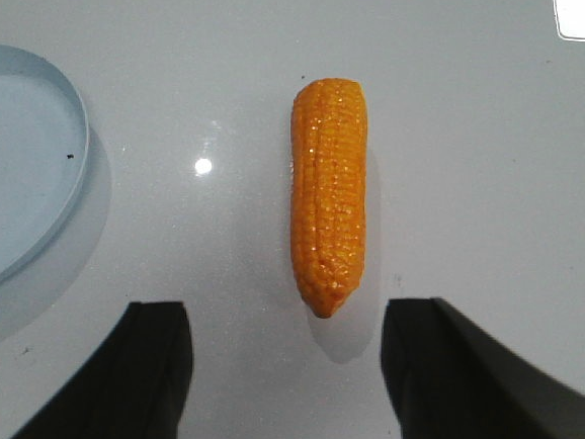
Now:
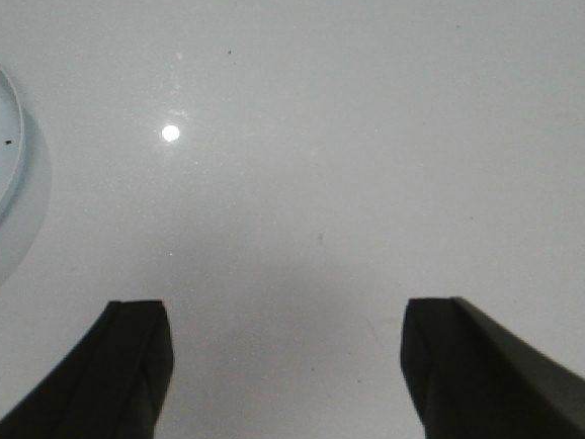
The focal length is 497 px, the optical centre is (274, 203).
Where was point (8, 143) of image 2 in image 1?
[70, 157]
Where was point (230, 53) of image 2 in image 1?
[304, 78]
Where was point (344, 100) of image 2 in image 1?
[426, 133]
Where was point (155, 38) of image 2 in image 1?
[227, 61]
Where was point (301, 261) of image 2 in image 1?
[377, 305]
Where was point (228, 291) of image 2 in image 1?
[294, 333]
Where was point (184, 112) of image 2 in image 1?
[254, 136]
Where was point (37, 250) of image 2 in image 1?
[91, 271]
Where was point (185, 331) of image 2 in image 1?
[245, 374]
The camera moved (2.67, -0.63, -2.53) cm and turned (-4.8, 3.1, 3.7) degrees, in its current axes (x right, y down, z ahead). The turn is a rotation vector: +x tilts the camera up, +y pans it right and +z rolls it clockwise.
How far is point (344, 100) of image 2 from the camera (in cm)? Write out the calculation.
Match in image 1: (426, 133)
Lens distortion: small
Corrected for the turn = (426, 133) rotated by (4.8, -3.1, -3.7) degrees = (393, 82)
Parallax in x = 393 − 344 = 49 px
Pixels from centre = 393 − 274 = 119 px
Depth = (focal length × move right − pixels from centre × move ahead) / parallax = (497 × 2.67 − 119 × (-2.53)) / 49 = (1326.99 − (-301.07)) / 49 = 1628.06 / 49 = 33.2 cm
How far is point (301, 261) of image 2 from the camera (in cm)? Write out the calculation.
Match in image 1: (377, 305)
Lens distortion: small
Corrected for the turn = (377, 305) rotated by (4.8, -3.1, -3.7) degrees = (353, 256)
Parallax in x = 353 − 301 = 52 px
Pixels from centre = 353 − 274 = 79 px
Depth = (focal length × move right − pixels from centre × move ahead) / parallax = (497 × 2.67 − 79 × (-2.53)) / 52 = (1326.99 − (-199.87)) / 52 = 1526.86 / 52 = 29.4 cm
